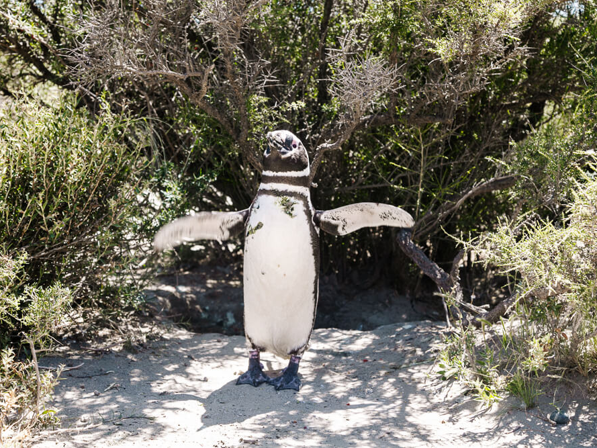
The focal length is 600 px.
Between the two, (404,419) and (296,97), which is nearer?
(404,419)

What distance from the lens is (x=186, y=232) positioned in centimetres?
382

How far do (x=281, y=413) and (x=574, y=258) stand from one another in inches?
72.4

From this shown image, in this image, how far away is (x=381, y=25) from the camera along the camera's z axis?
13.7 feet

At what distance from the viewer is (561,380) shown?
354 cm

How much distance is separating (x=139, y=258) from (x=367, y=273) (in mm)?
2443

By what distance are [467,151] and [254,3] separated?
230cm

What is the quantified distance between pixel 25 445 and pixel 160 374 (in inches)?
51.8

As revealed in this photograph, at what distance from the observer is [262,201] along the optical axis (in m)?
3.69

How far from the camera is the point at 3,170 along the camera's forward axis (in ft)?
11.5

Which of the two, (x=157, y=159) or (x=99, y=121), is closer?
(x=99, y=121)

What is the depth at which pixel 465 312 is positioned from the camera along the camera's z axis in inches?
180

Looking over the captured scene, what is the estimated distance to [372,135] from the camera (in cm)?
524

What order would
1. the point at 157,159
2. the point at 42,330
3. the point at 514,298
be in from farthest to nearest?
1. the point at 157,159
2. the point at 514,298
3. the point at 42,330

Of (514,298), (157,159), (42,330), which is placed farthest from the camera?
(157,159)

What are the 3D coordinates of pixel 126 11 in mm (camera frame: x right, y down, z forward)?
(-1295, -1603, 4474)

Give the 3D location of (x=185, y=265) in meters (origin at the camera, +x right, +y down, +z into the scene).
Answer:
(-1.28, 0.47, 6.74)

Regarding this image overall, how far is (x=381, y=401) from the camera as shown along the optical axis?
148 inches

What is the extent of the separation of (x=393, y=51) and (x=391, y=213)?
1.26 meters

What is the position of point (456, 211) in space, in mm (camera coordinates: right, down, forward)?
(1483, -113, 5635)

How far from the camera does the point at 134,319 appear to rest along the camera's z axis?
16.0ft

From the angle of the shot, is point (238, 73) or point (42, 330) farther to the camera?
point (238, 73)

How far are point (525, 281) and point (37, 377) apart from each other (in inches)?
104
